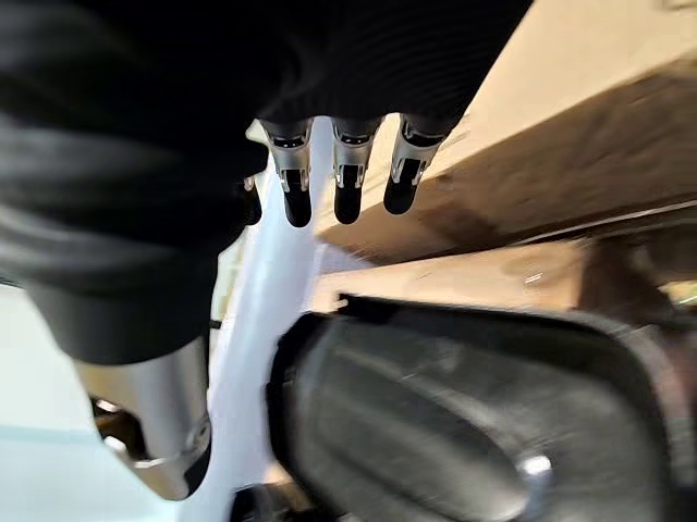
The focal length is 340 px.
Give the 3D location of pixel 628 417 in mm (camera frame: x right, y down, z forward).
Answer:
(109, 52, 127)

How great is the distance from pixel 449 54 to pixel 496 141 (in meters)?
0.155

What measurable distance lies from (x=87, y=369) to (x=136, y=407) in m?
0.012

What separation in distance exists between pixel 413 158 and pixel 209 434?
12.0cm

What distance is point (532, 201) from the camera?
0.799 feet

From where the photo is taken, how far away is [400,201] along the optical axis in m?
0.165

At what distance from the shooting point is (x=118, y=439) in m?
0.071

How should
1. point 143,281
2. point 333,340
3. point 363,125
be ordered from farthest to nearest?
1. point 333,340
2. point 363,125
3. point 143,281

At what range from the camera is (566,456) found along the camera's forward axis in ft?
0.448

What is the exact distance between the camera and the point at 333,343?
0.895 feet

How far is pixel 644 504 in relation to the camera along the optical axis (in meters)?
0.114

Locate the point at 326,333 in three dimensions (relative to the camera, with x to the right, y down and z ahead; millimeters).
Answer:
(-5, 47, 286)

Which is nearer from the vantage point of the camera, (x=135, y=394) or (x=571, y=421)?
(x=135, y=394)

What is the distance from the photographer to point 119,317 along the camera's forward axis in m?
0.056

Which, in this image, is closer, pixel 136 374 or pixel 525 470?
pixel 136 374

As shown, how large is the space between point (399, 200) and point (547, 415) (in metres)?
0.114

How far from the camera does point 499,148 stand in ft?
0.663

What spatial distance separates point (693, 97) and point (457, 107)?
140 mm

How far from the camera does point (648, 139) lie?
0.171 metres

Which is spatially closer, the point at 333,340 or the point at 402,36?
the point at 402,36

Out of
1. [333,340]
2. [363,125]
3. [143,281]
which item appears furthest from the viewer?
[333,340]

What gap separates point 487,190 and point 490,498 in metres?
0.186

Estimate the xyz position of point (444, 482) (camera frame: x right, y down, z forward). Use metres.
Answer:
(0.054, 0.098, 0.165)
